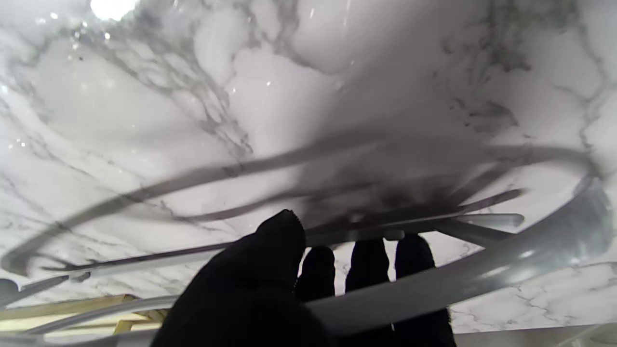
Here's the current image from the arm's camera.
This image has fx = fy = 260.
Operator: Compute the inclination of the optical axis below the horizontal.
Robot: 43 deg
